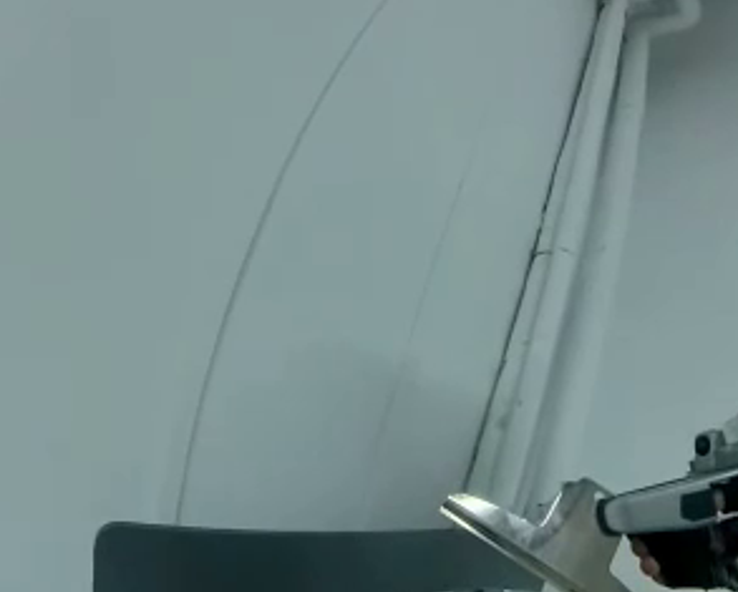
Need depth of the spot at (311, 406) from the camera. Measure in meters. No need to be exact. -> Approximately 0.51 meters.
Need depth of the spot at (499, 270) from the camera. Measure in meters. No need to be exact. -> Approximately 0.73 meters.
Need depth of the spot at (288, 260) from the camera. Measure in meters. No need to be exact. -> Approximately 0.51 meters.
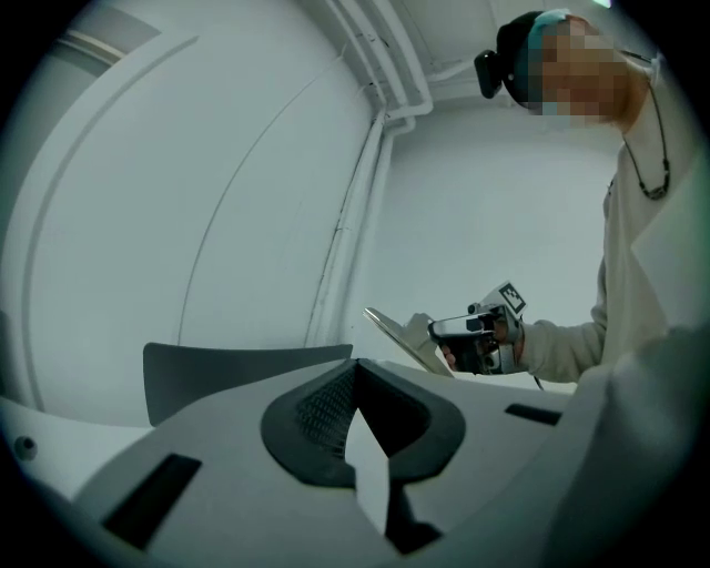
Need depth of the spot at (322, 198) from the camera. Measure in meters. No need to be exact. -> Approximately 0.74 meters.
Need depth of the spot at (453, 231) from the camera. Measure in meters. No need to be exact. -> Approximately 1.04 meters.
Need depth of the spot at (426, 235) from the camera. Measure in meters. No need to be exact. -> Approximately 1.11 meters.
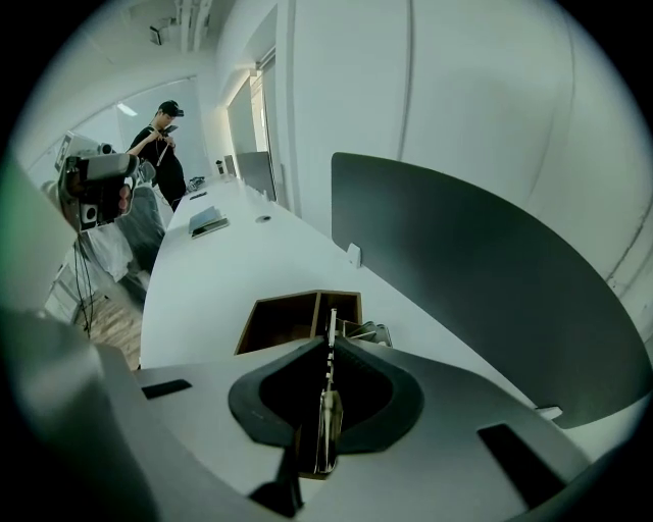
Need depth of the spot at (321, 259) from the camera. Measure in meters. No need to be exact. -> Approximately 0.43 meters.
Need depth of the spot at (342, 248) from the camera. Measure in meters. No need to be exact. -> Approximately 0.43 meters.
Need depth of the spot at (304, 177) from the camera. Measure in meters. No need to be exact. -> Approximately 0.62 meters.
